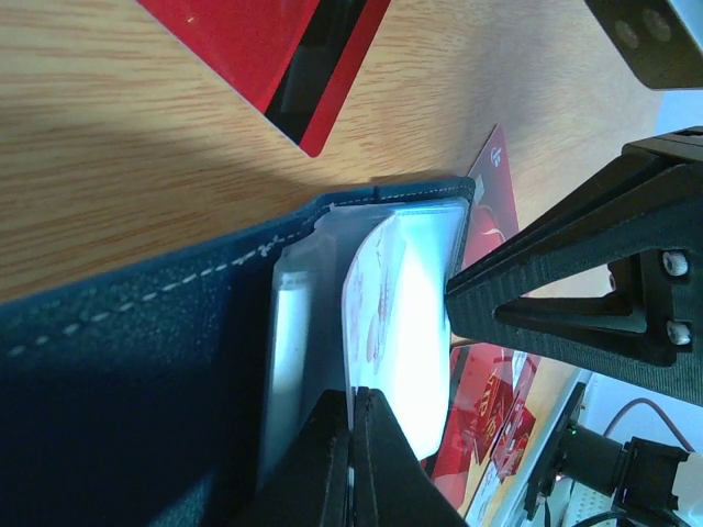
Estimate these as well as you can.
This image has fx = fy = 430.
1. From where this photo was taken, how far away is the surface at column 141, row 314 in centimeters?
About 7.2 cm.
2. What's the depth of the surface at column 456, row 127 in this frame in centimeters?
Its depth is about 14.2 cm.
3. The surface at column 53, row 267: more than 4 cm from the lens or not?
yep
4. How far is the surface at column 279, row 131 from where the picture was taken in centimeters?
8.5 cm.
